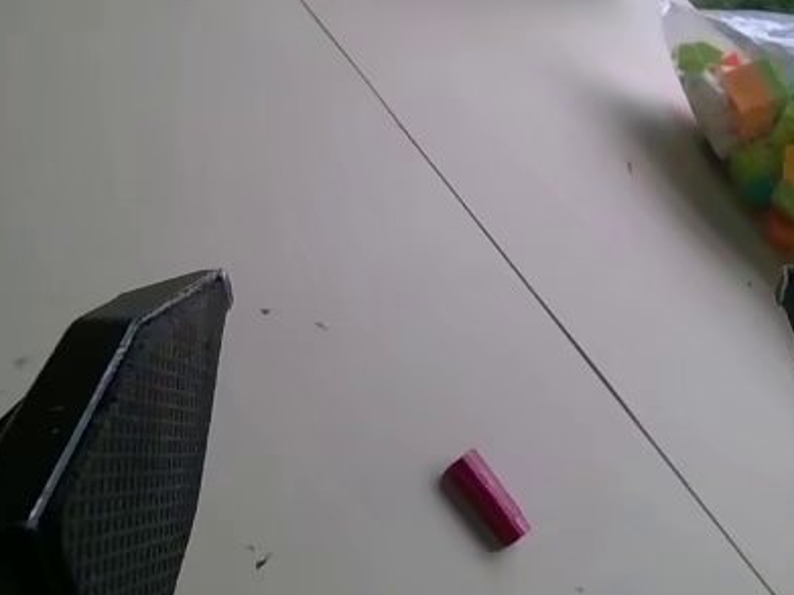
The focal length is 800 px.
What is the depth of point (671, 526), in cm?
29.5
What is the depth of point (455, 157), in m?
0.390
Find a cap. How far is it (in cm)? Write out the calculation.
Position in the image: (486, 500)
Edge pixels: (456, 459), (521, 537)
Size in the image = √((521 − 456)² + (537 − 459)²) = 102 px
Real size ≈ 3.2 cm
Depth = focal length × real size / size in the image = 800 × 3.2 / 102 = 25.1 cm
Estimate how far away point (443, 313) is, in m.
0.319
